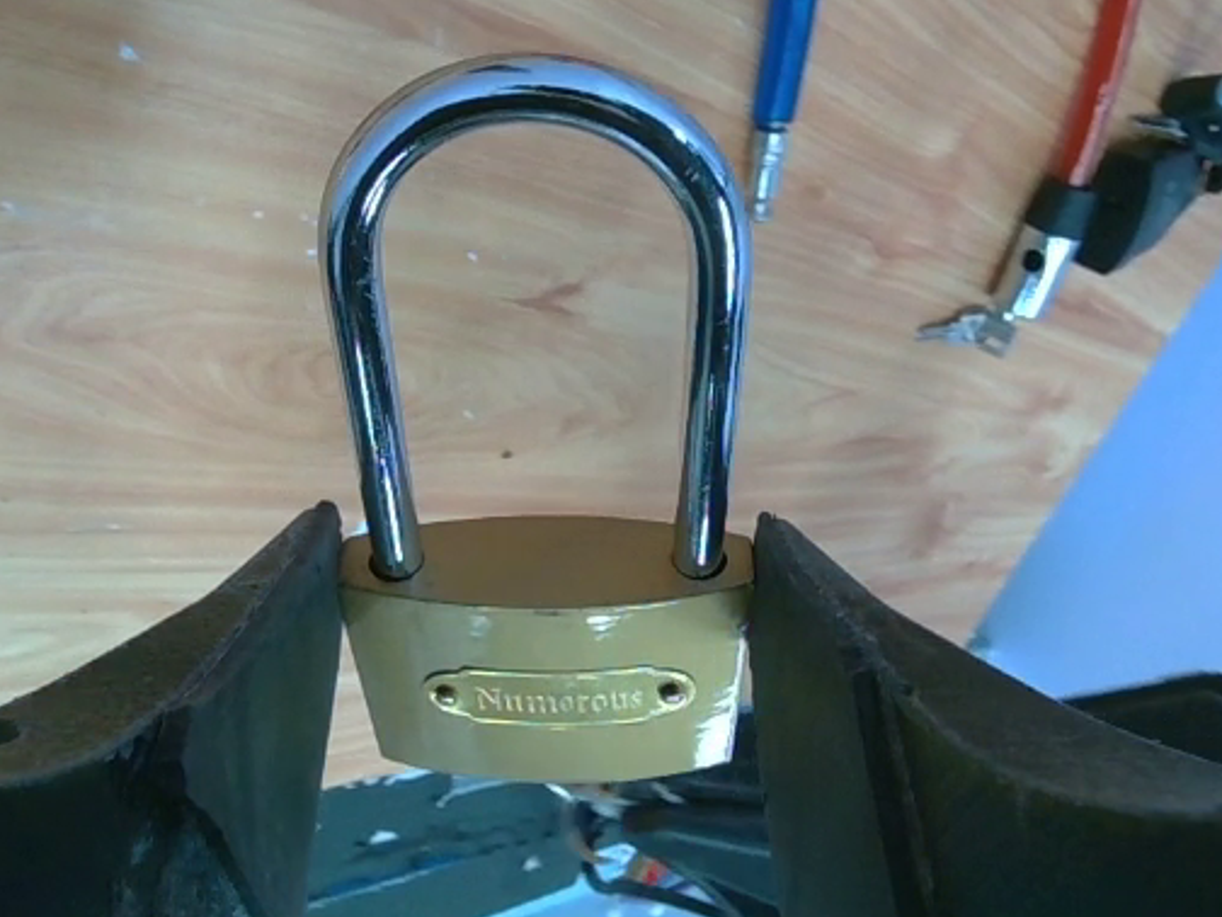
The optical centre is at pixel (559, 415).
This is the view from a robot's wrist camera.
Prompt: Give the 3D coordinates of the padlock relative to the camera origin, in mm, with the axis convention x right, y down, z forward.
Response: (-2, 28, 138)

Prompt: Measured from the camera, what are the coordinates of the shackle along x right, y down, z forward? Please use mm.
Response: (0, -34, 111)

